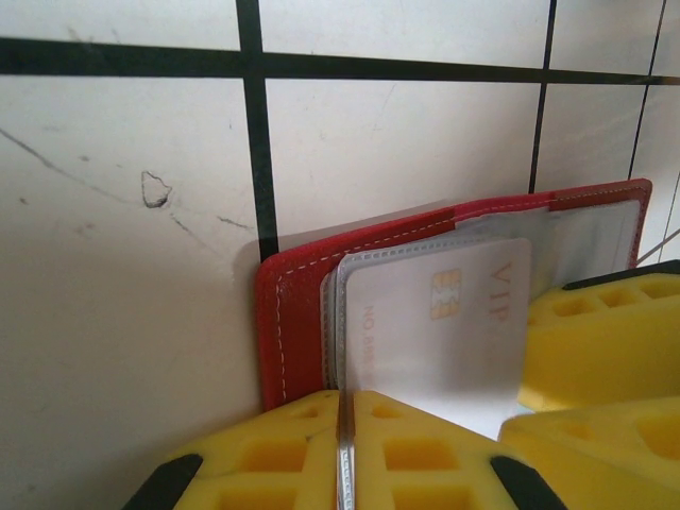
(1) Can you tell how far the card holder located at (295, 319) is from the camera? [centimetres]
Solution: 8.2cm.
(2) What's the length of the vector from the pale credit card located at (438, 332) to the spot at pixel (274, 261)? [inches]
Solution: 1.8in.
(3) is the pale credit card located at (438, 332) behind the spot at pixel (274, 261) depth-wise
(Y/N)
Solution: Y.
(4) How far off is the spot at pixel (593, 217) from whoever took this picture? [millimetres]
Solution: 143mm.
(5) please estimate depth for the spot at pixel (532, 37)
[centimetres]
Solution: 11.7cm.
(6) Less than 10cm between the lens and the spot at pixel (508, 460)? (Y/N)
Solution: Y.
